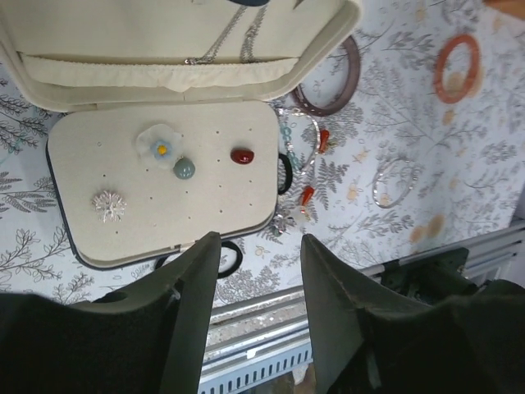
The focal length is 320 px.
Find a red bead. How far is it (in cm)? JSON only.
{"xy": [243, 156], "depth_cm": 23.6}
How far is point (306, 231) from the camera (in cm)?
34.9
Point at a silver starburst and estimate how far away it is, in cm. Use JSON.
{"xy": [108, 203], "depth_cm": 20.7}
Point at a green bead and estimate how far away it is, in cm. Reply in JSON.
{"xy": [184, 167], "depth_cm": 21.9}
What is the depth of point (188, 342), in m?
0.095
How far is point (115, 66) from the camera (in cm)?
16.5
